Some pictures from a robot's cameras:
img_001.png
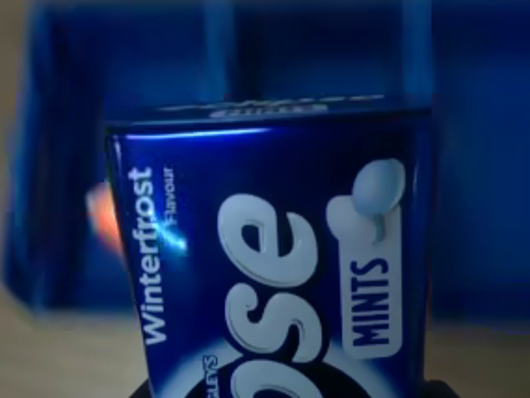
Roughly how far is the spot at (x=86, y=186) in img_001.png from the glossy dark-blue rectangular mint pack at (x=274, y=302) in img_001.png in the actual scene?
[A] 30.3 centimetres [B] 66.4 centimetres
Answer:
A
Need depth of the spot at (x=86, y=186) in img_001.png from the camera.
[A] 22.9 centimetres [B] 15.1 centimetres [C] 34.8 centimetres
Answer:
C
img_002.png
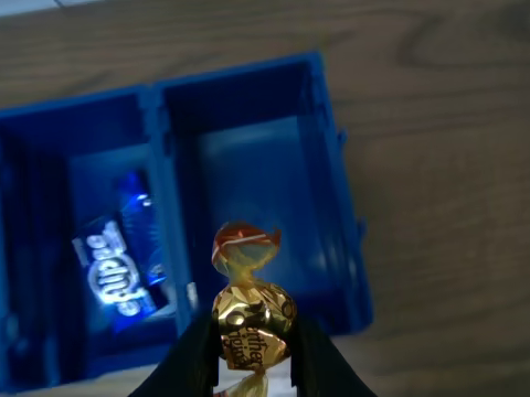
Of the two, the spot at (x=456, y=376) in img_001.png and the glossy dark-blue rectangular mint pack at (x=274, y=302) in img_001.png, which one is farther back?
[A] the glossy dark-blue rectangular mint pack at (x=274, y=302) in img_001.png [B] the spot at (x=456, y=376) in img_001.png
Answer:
B
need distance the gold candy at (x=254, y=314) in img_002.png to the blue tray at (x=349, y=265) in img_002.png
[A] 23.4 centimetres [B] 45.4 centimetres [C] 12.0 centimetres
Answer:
C
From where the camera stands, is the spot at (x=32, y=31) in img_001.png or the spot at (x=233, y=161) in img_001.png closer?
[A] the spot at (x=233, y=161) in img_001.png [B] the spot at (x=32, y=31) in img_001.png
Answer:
A
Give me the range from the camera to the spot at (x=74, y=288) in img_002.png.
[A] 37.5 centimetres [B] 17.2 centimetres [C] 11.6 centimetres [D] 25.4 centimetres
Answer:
D
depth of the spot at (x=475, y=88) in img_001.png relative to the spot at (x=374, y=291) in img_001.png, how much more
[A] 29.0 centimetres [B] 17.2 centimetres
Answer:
A
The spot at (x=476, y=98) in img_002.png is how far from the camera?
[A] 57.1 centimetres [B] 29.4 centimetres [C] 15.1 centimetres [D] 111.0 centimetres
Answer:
B
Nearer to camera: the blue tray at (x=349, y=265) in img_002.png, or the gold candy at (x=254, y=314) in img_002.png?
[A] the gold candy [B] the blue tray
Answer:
A
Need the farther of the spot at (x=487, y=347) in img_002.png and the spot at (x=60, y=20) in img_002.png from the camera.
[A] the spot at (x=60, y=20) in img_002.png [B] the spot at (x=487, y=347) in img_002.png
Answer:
A
